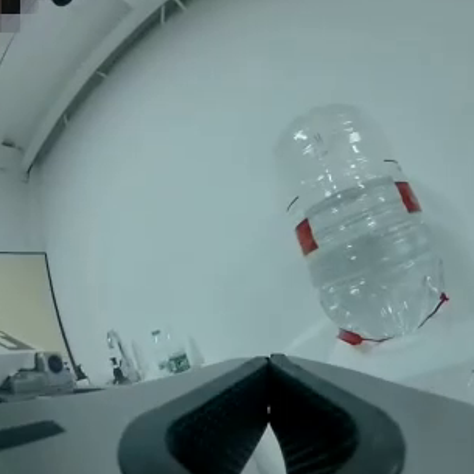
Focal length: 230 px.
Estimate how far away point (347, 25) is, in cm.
68.8
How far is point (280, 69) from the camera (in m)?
0.78
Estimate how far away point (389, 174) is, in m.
0.36
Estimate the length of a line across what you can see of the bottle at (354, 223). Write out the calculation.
True span ≈ 22.1 cm
Endpoints: (298, 244), (416, 201)
Apparent span = √((416 − 298)² + (244 − 201)²) = 126 px
